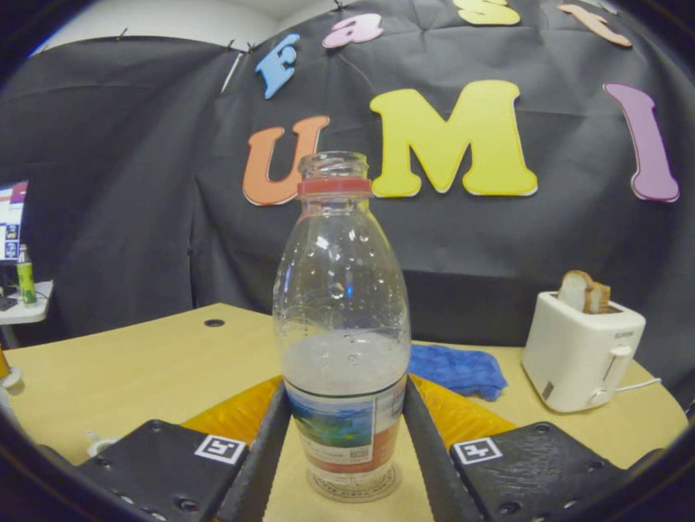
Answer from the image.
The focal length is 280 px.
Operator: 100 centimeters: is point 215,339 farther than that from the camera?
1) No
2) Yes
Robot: 1
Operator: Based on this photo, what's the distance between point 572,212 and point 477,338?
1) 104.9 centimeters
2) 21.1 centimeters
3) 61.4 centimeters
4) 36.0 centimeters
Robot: 4
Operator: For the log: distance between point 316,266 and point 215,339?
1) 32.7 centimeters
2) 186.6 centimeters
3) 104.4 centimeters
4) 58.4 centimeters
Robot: 4
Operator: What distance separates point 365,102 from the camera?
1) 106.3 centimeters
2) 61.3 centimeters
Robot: 2
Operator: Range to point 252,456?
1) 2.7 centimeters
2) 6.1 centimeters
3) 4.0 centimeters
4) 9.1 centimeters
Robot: 2
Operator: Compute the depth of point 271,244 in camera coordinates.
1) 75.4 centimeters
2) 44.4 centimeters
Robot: 1
